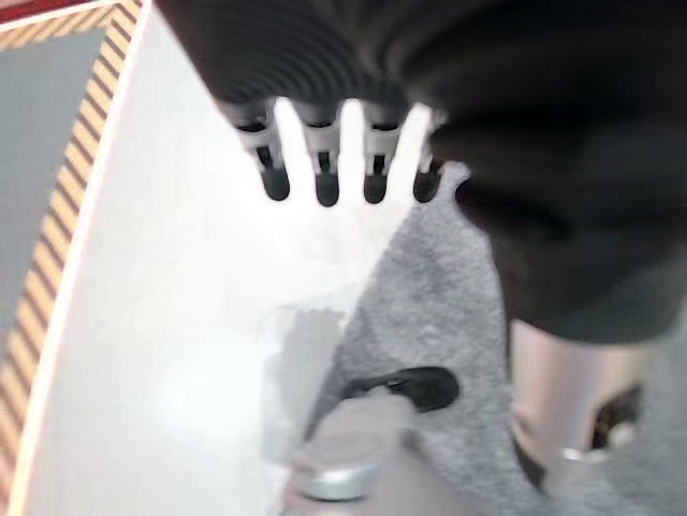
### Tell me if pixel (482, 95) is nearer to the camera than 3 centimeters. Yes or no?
no

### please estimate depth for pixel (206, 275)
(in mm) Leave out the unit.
677

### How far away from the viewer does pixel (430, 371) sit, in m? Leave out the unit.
0.576

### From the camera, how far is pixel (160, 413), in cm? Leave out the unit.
61.5

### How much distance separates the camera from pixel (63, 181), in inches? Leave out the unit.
30.0

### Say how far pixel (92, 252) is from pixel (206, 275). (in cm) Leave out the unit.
26.3

